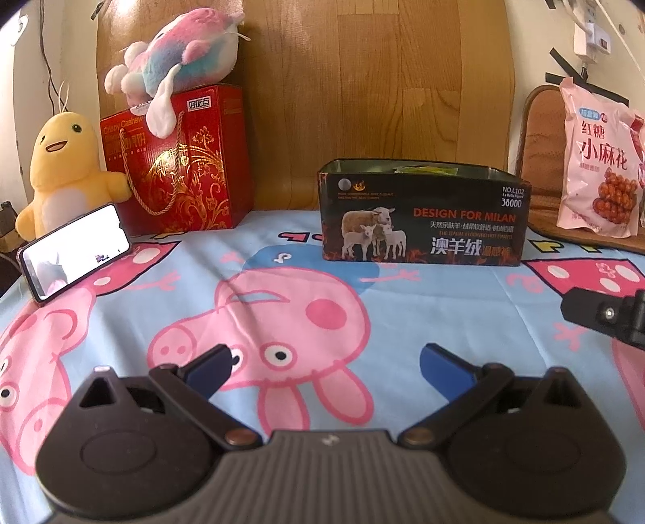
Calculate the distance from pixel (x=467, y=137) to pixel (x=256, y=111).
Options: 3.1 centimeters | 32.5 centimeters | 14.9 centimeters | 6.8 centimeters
32.5 centimeters

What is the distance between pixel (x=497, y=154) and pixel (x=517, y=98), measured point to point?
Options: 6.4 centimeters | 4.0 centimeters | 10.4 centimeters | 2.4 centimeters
10.4 centimeters

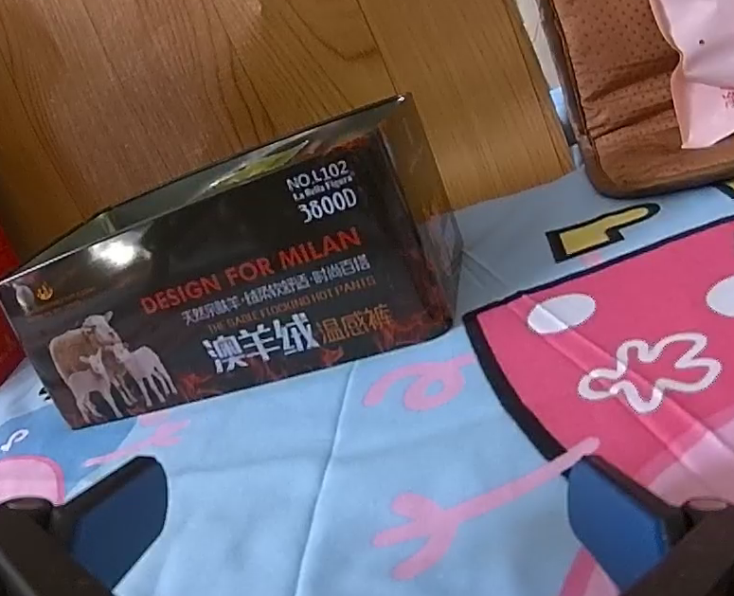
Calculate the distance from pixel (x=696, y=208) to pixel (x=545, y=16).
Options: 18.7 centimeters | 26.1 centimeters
18.7 centimeters

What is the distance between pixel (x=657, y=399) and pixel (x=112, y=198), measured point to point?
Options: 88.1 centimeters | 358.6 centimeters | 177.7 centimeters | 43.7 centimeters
43.7 centimeters

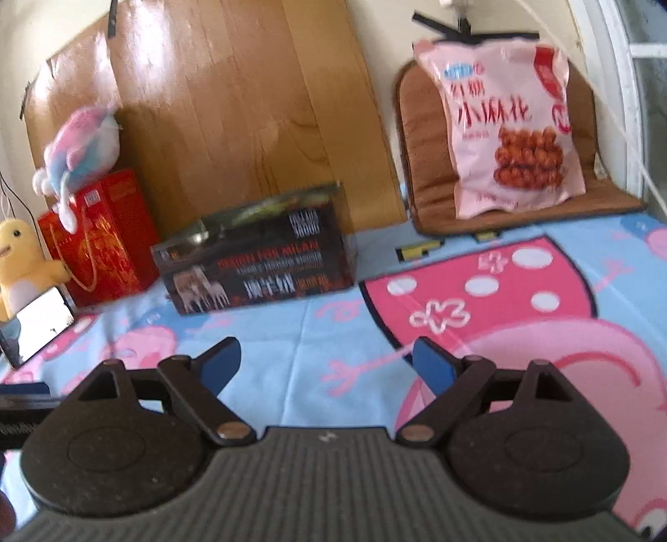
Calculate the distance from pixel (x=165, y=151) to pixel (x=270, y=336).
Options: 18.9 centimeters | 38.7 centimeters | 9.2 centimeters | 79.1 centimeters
38.7 centimeters

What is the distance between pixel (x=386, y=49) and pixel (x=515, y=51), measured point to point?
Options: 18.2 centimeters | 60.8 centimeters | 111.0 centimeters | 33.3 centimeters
18.2 centimeters

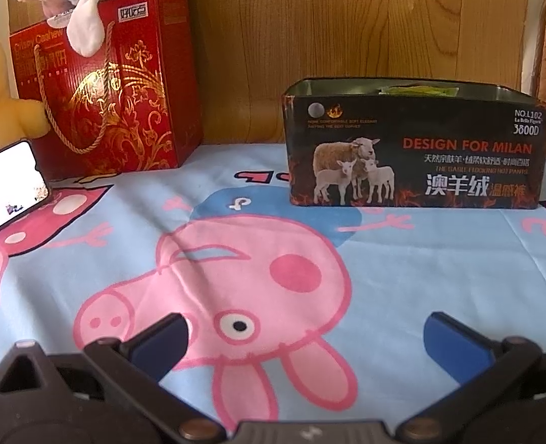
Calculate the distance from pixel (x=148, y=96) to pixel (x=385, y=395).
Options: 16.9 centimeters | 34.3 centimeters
34.3 centimeters

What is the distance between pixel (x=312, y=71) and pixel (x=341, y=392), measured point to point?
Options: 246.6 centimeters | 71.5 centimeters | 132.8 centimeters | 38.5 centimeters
38.5 centimeters

